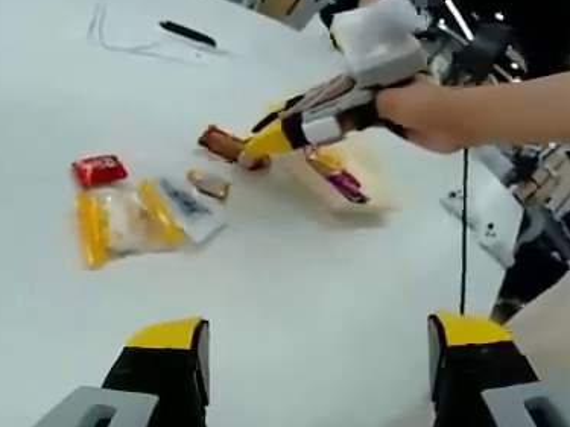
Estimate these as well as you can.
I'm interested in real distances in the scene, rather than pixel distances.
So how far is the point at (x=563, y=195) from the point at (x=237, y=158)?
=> 594.8 centimeters
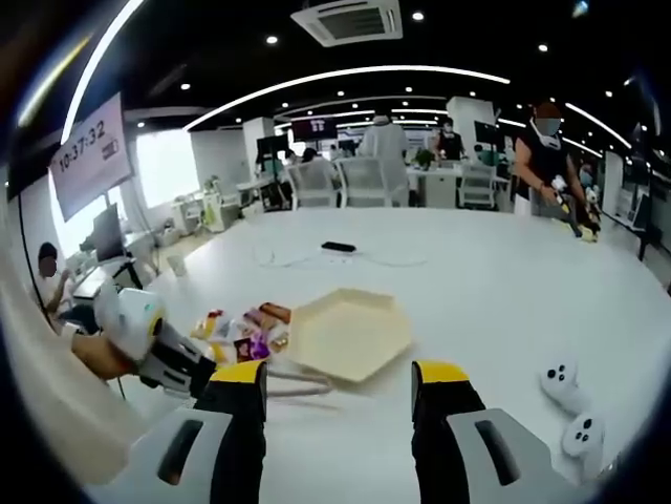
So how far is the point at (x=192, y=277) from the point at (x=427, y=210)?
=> 104.5 centimeters
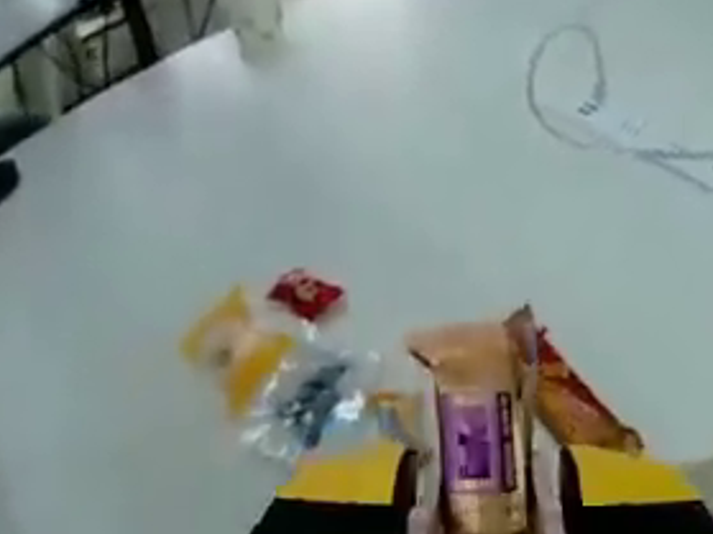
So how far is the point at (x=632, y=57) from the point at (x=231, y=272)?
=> 41.9 centimeters
